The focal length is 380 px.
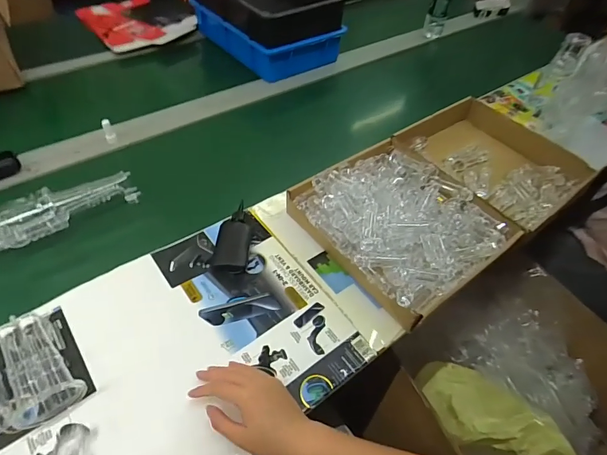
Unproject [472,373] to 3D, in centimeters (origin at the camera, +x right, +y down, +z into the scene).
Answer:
(31.6, 27.4, 71.0)

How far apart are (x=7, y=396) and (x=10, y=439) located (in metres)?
0.051

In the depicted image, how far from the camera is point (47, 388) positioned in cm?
43.5

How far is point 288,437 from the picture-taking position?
1.342 feet

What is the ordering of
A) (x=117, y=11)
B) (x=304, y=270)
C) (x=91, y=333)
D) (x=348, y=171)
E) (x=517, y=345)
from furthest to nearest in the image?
(x=117, y=11) > (x=517, y=345) > (x=348, y=171) > (x=304, y=270) > (x=91, y=333)

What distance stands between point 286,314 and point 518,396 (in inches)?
16.26

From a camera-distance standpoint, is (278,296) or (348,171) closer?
(278,296)

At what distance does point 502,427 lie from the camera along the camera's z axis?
60.3cm

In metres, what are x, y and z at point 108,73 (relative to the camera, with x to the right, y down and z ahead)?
(-0.546, -0.432, 1.074)

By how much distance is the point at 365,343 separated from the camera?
54.2cm

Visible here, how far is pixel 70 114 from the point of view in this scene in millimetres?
1063

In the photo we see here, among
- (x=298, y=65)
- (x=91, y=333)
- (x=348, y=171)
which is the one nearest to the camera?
(x=91, y=333)

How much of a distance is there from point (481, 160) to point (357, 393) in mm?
549

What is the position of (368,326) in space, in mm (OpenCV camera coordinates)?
(96, 146, 564)

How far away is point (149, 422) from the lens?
46.0cm

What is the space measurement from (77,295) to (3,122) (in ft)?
2.271

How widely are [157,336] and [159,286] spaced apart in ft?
0.265

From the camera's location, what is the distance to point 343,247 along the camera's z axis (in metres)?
0.576

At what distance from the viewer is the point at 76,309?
1.787ft

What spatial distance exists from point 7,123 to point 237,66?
0.665 metres

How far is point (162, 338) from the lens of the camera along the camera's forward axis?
52.8 centimetres

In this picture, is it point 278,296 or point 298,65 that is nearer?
point 278,296

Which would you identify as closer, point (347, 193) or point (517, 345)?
point (347, 193)
